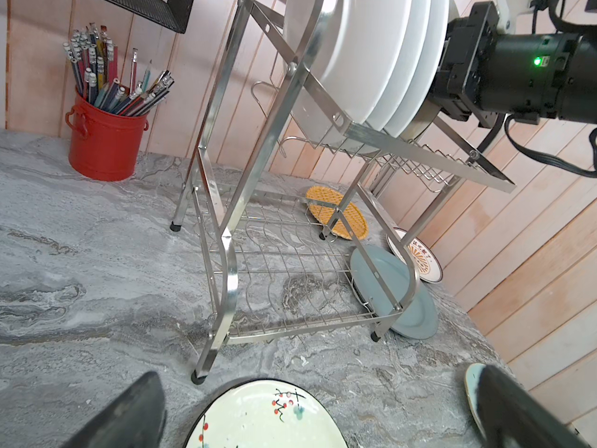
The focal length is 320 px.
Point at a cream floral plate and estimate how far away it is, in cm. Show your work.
Position in the image: (264, 432)
Edge pixels: (192, 428), (338, 429)
Size in pixels = sqrt((338 - 192)^2 + (429 - 428)^2) = 146 px
True size ≈ 17.2 cm
Distance from the camera = focal length * true size / size in pixels = 320 * 17.2 / 146 = 37.7 cm
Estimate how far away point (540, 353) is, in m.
0.738
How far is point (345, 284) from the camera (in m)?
0.633
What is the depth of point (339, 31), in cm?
24.2
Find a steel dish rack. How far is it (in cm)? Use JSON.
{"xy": [277, 261], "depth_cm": 57.6}
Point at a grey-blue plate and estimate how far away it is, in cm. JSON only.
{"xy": [418, 322], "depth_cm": 64.3}
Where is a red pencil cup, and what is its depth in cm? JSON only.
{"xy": [107, 136], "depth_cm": 46.4}
